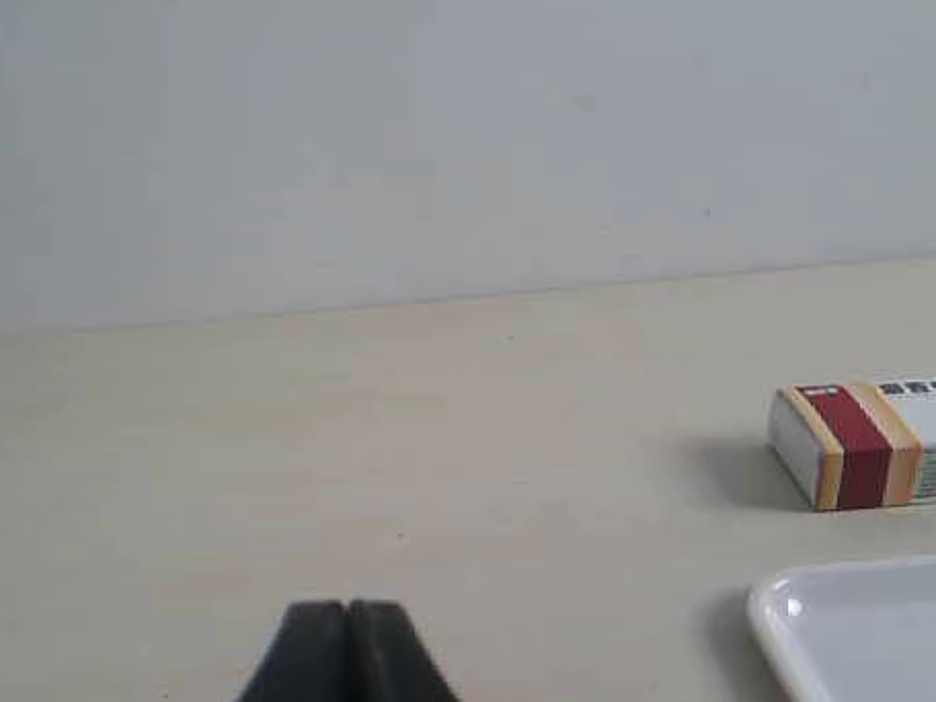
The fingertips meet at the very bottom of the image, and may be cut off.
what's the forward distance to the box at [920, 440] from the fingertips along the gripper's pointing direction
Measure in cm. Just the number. 29.4
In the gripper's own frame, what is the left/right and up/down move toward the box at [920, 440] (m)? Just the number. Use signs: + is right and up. [0.239, -0.091]
